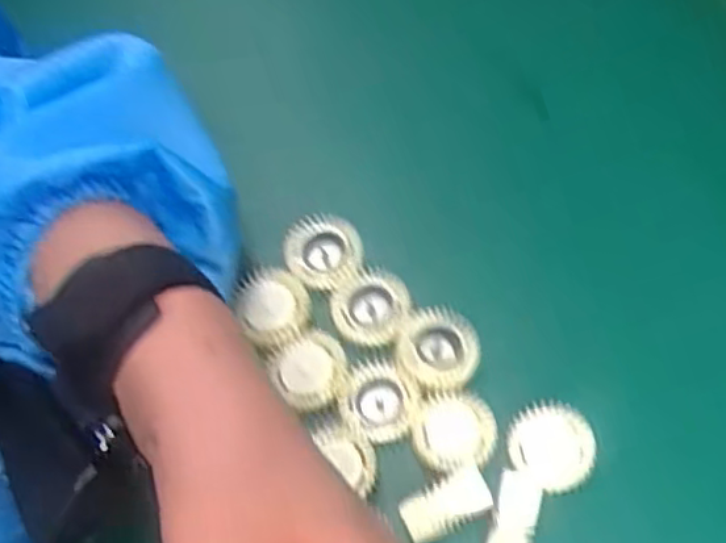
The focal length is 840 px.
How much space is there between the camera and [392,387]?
0.325 metres

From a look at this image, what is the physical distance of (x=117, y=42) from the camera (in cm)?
32.8

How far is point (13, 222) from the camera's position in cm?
28.3

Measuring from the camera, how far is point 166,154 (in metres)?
0.292

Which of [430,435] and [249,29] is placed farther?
[249,29]

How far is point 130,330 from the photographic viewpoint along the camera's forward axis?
255mm

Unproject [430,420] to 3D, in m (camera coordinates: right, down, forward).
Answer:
(0.026, 0.057, 0.318)

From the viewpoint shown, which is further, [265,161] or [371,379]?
[265,161]

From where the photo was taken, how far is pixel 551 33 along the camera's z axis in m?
0.756

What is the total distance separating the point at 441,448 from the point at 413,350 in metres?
0.041

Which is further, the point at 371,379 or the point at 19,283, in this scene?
the point at 371,379

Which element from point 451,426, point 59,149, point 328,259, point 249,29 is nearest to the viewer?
point 59,149

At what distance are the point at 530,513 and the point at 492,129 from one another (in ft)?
1.939

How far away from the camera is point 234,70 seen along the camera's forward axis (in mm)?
725

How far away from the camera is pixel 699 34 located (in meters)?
0.729

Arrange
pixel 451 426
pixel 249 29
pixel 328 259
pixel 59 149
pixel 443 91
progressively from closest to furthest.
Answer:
pixel 59 149, pixel 451 426, pixel 328 259, pixel 249 29, pixel 443 91

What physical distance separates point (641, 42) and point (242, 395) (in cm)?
63.1

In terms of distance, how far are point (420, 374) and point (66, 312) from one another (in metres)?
0.133

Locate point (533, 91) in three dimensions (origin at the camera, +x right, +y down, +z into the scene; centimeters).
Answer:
(16.1, -16.9, 79.3)

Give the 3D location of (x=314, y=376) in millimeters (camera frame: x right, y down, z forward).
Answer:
(-19, 42, 329)

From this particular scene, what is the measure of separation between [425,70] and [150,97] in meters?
0.504

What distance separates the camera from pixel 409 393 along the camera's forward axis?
32.2 cm

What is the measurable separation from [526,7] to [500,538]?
531 mm
